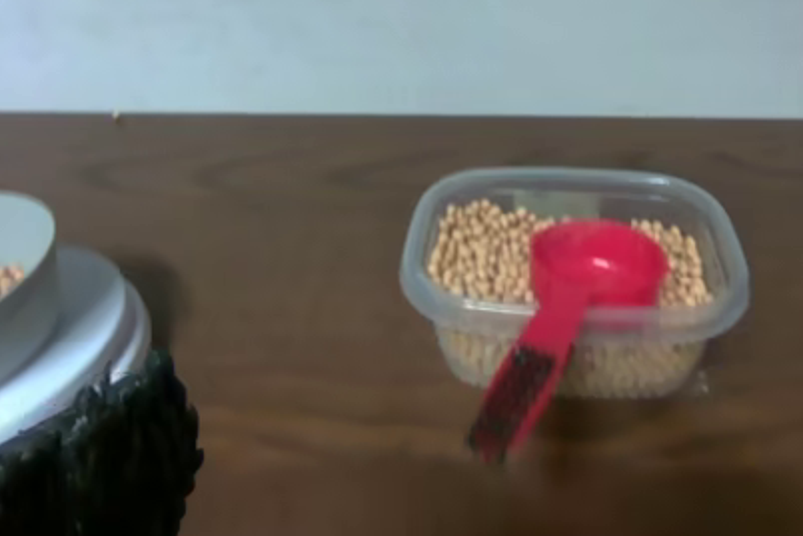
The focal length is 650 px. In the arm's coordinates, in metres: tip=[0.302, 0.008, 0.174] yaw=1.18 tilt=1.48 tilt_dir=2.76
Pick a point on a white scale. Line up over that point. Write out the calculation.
White scale: pixel (96, 343)
Going straight down, the gripper lands: below the picture
Error right in the picture ≈ -0.193 m
Error up in the picture ≈ 0.161 m
Picture right, in the arm's axes = (cos(yaw), sin(yaw)) = (cos(1.18), sin(1.18)) = (0.381, 0.925)
Picture up, in the arm's axes = (-sin(yaw), cos(yaw)) = (-0.925, 0.381)
Move = error right * picture right + error up * picture up = -0.193 * (0.381, 0.925) + 0.161 * (-0.925, 0.381) = (-0.222, -0.117) m
New position = tip + move = (0.302, 0.008) + (-0.222, -0.117) = (0.080, -0.109) m
Length of the move = sqrt((-0.222)^2 + (-0.117)^2) = 0.251 m
Lined up to begin with (within 0.02 m)? 0.251 >= 0.02, so no
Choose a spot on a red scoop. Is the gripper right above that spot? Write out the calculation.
Red scoop: pixel (598, 267)
Going straight down, the gripper lands: below the picture
Error right in the picture ≈ 0.047 m
Error up in the picture ≈ 0.201 m
Picture right, in the arm's axes = (cos(yaw), sin(yaw)) = (cos(1.18), sin(1.18)) = (0.381, 0.925)
Picture up, in the arm's axes = (-sin(yaw), cos(yaw)) = (-0.925, 0.381)
Move = error right * picture right + error up * picture up = 0.047 * (0.381, 0.925) + 0.201 * (-0.925, 0.381) = (-0.168, 0.120) m
New position = tip + move = (0.302, 0.008) + (-0.168, 0.120) = (0.134, 0.128) m
Length of the move = sqrt((-0.168)^2 + 0.120^2) = 0.206 m
Lined up (within 0.02 m)? 0.206 >= 0.02, so no
